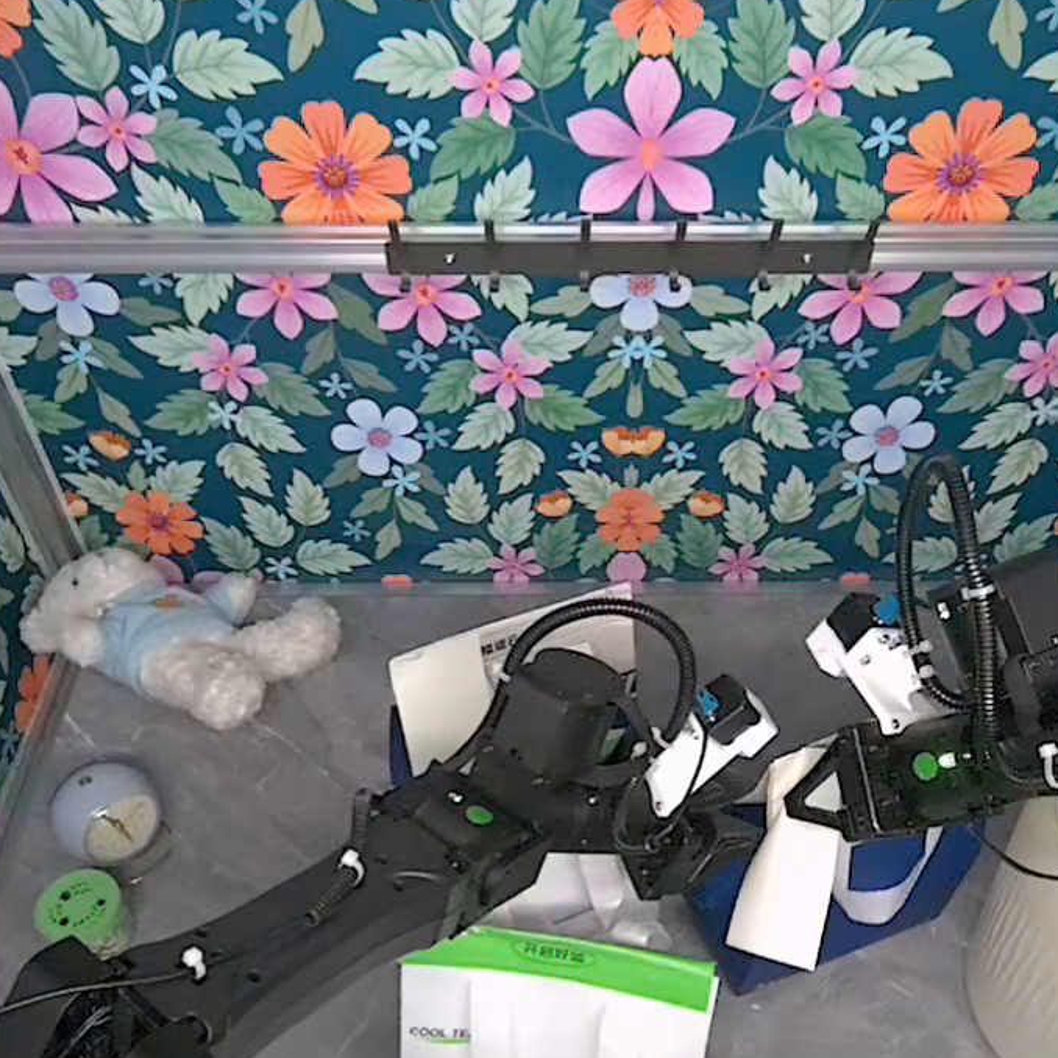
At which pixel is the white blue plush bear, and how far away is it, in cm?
(197, 649), 104.1 cm
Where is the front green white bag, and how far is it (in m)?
(559, 1040), 0.724 m
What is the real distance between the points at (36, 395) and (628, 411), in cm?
55.9
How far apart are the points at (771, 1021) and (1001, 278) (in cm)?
66.4
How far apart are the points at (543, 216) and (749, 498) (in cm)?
36.5
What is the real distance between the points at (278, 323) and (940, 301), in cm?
58.9
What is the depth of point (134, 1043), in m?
0.48
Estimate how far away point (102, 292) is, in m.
0.99
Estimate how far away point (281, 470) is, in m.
1.15
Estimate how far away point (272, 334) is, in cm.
103.0
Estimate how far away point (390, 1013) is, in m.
0.73
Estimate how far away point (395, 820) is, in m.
0.61
